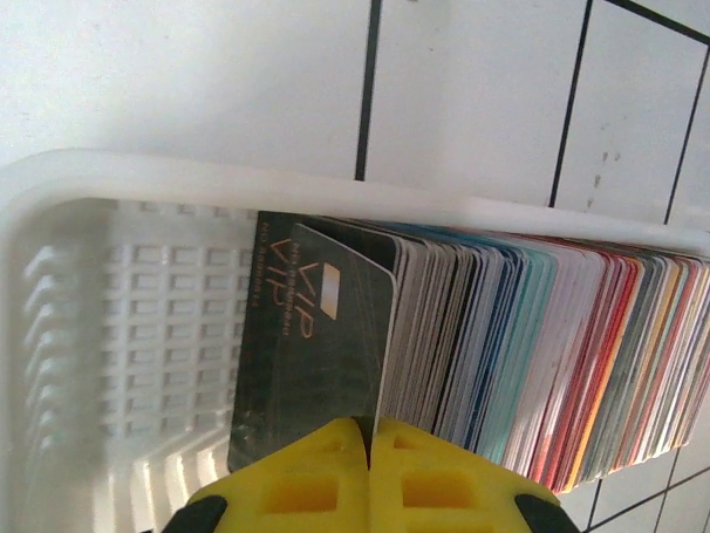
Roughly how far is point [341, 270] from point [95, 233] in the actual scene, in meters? 0.069 m
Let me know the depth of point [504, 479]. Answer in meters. 0.066 m
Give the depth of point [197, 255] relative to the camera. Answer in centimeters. 13.3 cm
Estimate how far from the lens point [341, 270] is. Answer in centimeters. 9.7 cm
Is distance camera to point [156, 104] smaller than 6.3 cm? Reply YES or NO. NO
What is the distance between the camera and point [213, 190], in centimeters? 9.2 cm
